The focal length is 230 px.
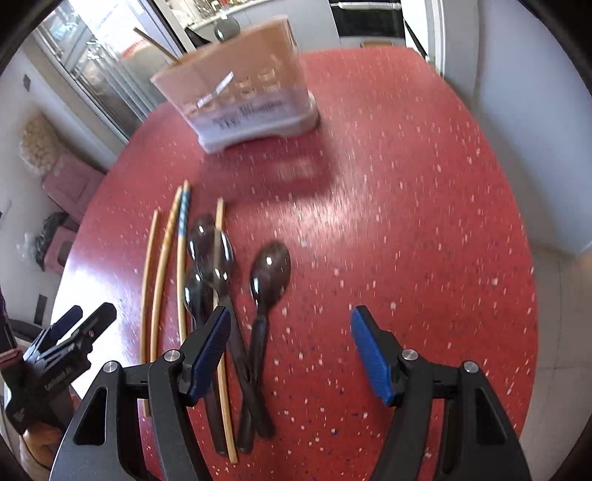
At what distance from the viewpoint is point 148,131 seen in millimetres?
434

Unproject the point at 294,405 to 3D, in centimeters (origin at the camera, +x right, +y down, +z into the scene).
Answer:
(0.3, 10.1, 12.6)

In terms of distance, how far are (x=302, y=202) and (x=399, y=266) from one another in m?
0.094

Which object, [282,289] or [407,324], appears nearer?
[407,324]

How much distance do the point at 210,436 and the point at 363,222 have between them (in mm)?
208

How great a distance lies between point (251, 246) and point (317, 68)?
0.363 meters

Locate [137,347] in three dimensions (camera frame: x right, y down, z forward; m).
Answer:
(-0.156, 0.098, 0.180)

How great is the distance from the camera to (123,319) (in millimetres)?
202

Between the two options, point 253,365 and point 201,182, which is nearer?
point 253,365

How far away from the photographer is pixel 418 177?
166 millimetres

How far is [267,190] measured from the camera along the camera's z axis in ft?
0.680

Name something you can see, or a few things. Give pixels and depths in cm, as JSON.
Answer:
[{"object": "beige utensil holder", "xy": [241, 92], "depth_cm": 18.4}]

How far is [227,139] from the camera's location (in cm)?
24.5

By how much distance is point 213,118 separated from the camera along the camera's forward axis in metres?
0.217

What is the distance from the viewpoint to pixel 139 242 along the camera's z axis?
9.54 inches

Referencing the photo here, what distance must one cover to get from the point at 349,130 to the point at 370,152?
44 millimetres

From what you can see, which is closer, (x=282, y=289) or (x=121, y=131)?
(x=282, y=289)

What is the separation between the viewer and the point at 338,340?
13.7 cm
